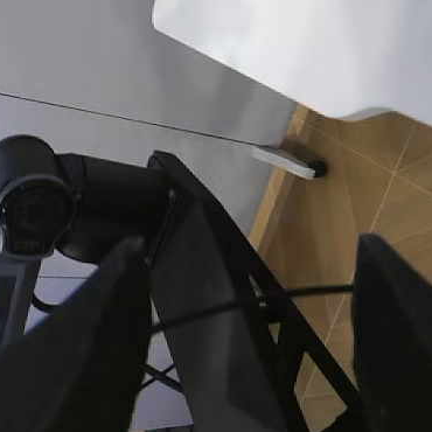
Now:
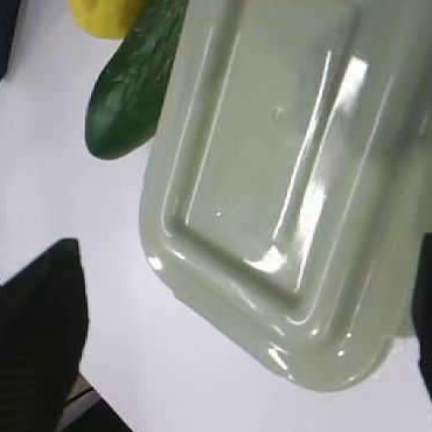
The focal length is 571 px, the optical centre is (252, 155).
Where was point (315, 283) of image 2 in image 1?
out of view
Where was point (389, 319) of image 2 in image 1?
out of view
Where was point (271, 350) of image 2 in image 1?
out of view
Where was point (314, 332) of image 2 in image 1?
out of view
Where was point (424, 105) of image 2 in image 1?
out of view
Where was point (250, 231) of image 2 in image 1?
out of view
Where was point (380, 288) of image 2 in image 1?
out of view
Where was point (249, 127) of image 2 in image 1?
out of view
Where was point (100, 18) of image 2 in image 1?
out of view
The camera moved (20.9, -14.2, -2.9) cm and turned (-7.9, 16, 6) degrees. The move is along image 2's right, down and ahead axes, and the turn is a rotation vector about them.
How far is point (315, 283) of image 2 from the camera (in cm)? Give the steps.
Same point in image 1: out of view, so can't triangulate
Estimated depth ≈ 15.5 cm
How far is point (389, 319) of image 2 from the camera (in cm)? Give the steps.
Same point in image 1: out of view, so can't triangulate
Estimated depth ≈ 14.7 cm
